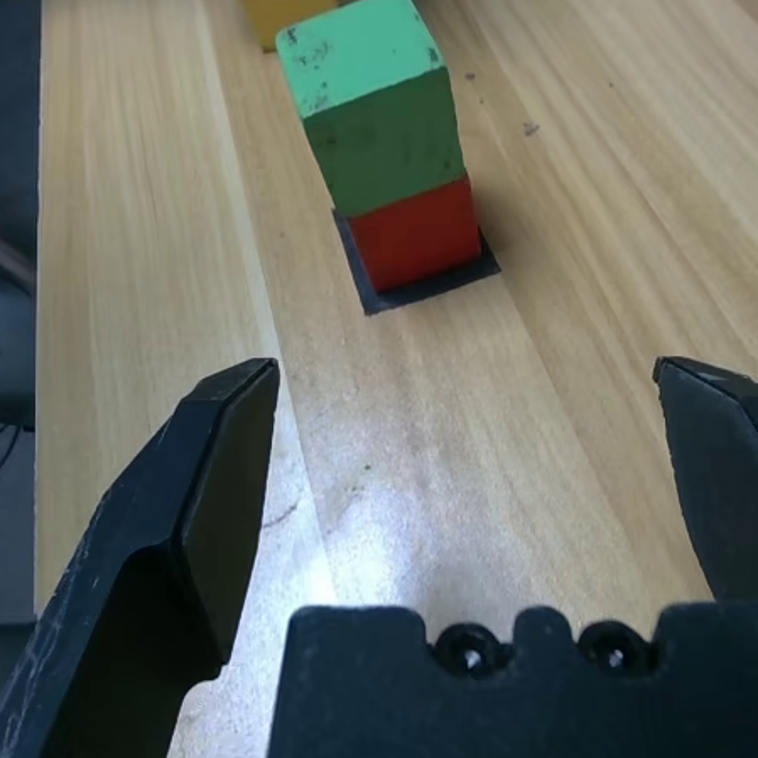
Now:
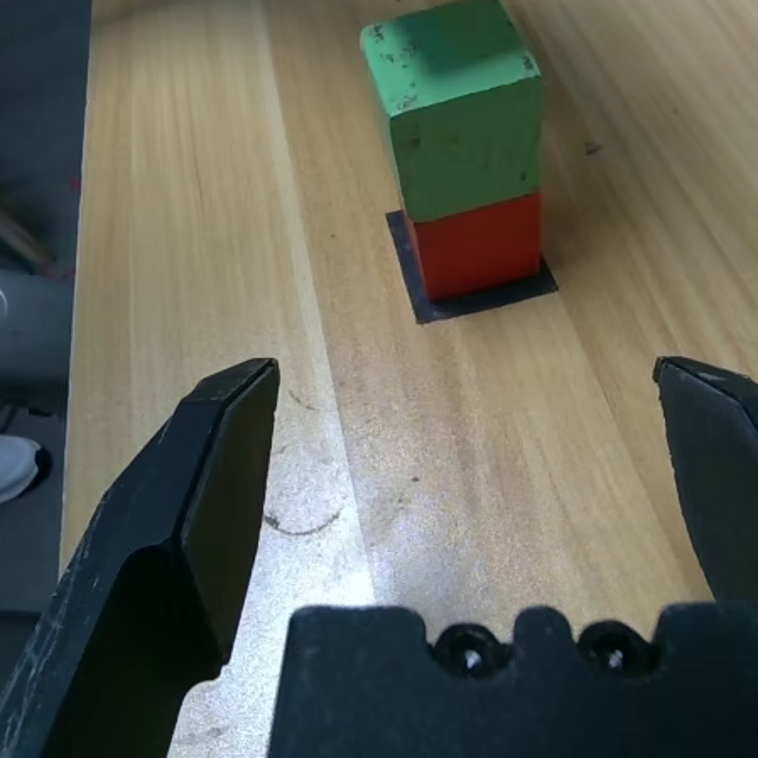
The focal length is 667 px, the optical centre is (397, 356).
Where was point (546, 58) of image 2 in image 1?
[483, 41]
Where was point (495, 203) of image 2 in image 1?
[425, 192]
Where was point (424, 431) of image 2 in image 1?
[375, 419]
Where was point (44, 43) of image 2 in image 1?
[19, 60]
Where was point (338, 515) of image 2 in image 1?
[295, 506]
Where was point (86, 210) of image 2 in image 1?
[45, 229]
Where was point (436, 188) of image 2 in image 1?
[363, 182]
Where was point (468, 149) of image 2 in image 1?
[389, 142]
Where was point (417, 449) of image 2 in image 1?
[369, 438]
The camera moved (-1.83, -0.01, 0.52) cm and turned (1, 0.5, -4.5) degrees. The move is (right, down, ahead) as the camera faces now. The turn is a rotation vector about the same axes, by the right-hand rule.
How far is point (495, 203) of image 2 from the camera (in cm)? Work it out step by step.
In image 1: (425, 192)
Lens distortion: small
Without the rotation = (425, 192) rotated by (-1, -0.5, 4.5) degrees = (431, 207)
Parallax in x = 431 - 495 = -64 px
Pixels from centre = 431 - 397 = 34 px
Depth = (focal length × move right - pixels from centre × move ahead) / parallax = (667 × (-1.83) - 34 × 0.52) / (-64) = (-1220.61 - 17.68) / (-64) = -1238.29 / (-64) = 19.3 cm
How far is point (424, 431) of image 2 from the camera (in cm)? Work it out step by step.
In image 1: (375, 419)
Lens distortion: small
Without the rotation = (375, 419) rotated by (-1, -0.5, 4.5) degrees = (364, 429)
Parallax in x = 364 - 424 = -60 px
Pixels from centre = 364 - 397 = -33 px
Depth = (focal length × move right - pixels from centre × move ahead) / parallax = (667 × (-1.83) - (-33) × 0.52) / (-60) = (-1220.61 - (-17.16)) / (-60) = -1203.45 / (-60) = 20.1 cm
